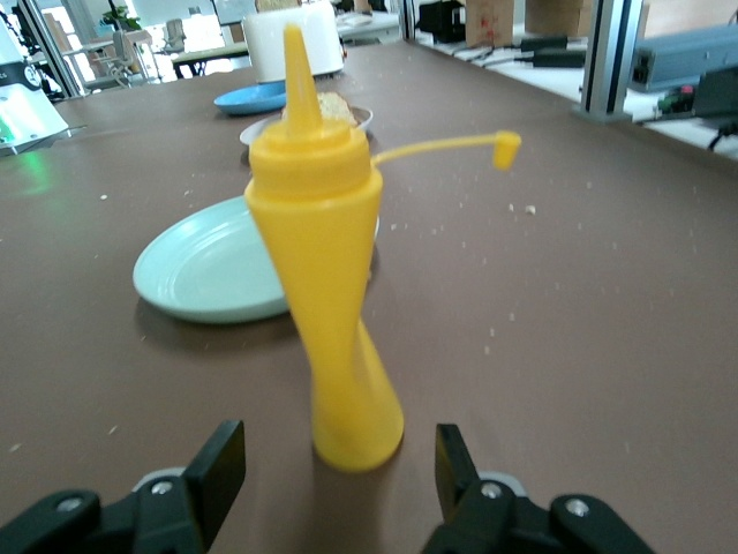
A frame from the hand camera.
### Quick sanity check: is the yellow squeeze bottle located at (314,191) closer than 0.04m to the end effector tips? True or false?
false

